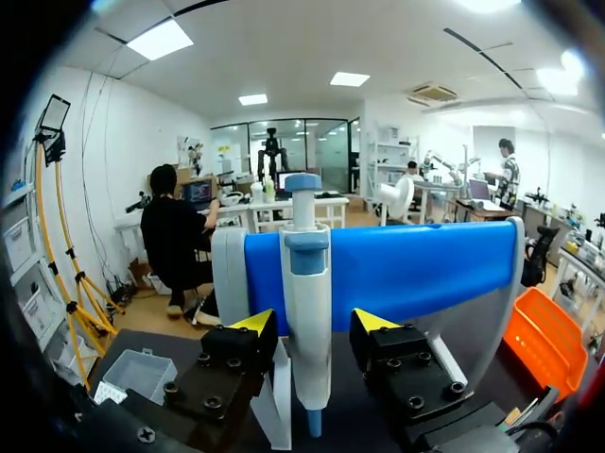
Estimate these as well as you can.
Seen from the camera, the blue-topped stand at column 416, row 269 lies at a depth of 5 inches.
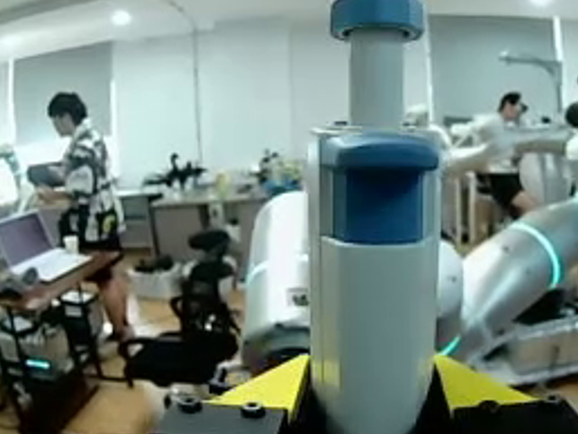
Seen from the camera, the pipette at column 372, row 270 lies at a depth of 3 inches.
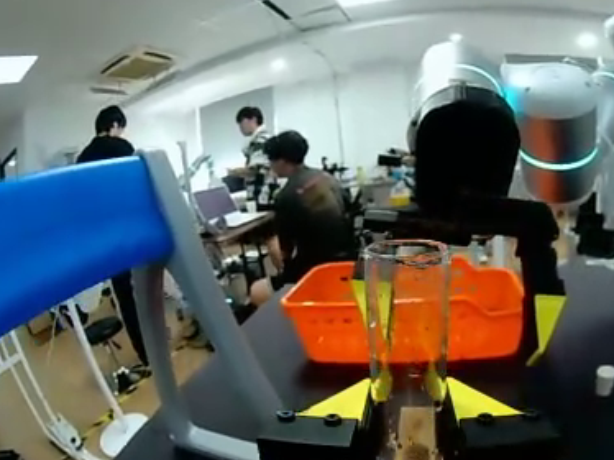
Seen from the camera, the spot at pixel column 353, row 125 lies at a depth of 200 inches.
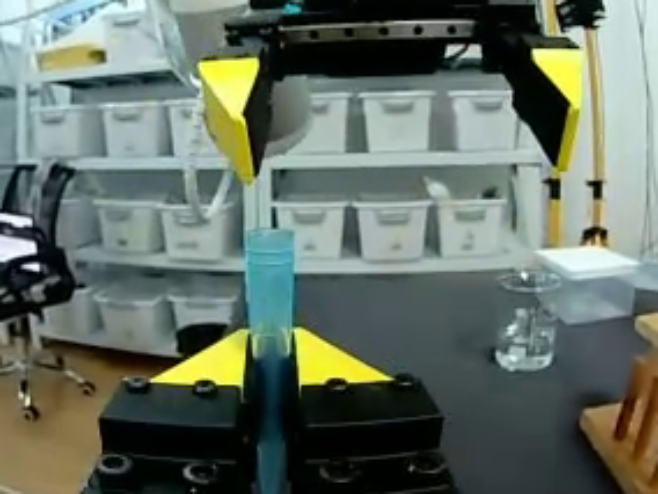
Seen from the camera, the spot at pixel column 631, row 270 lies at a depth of 20 inches.
